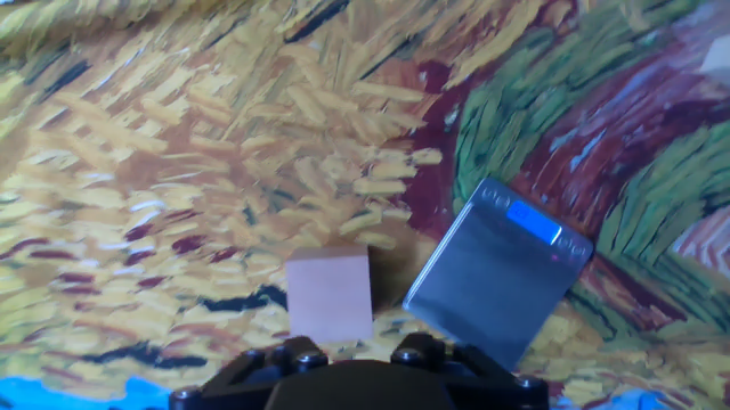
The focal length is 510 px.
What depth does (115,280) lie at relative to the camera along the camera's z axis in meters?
0.408

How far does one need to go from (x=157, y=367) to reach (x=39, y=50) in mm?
262

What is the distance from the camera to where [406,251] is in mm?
416

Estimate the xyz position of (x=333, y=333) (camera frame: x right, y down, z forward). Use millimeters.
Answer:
(-25, 94, 364)

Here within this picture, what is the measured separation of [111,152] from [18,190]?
7.7 centimetres

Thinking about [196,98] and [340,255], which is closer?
[340,255]

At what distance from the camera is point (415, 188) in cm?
41.3

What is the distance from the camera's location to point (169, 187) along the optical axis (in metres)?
0.406

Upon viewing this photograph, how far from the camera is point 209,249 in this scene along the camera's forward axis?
1.345ft

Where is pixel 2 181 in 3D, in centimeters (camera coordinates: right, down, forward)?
(-28.3, -1.4, 40.0)

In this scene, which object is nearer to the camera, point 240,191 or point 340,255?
point 340,255

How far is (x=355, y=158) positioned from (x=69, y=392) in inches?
11.59

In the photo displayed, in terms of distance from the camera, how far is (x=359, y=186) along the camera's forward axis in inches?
16.18

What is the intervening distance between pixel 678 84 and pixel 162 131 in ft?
1.353

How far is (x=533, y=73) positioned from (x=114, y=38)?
0.326 meters

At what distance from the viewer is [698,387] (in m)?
0.431

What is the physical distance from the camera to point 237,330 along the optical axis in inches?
16.30

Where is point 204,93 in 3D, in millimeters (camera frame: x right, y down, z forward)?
(-128, -83, 402)

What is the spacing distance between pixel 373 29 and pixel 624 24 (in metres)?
0.201

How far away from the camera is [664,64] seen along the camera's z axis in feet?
1.366

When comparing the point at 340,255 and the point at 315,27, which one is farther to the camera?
the point at 315,27
